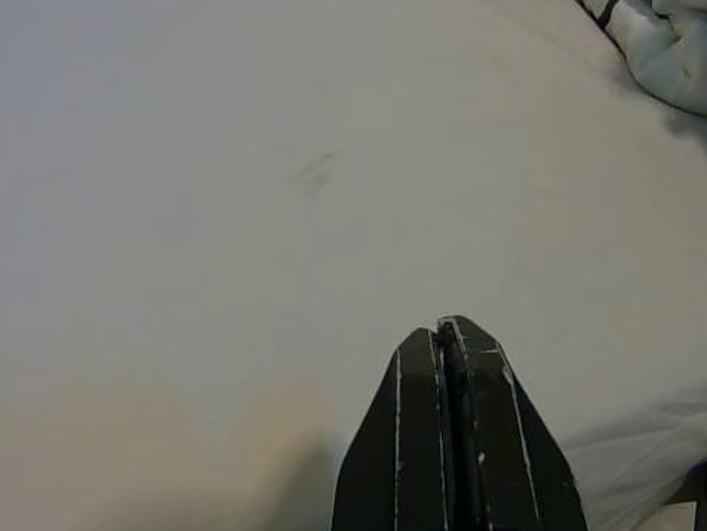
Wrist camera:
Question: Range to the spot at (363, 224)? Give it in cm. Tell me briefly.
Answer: The z-distance from the camera to the spot at (363, 224) is 25.9 centimetres.

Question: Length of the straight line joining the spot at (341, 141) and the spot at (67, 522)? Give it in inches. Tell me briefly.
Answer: distance from the spot at (341, 141) to the spot at (67, 522) is roughly 7.5 inches

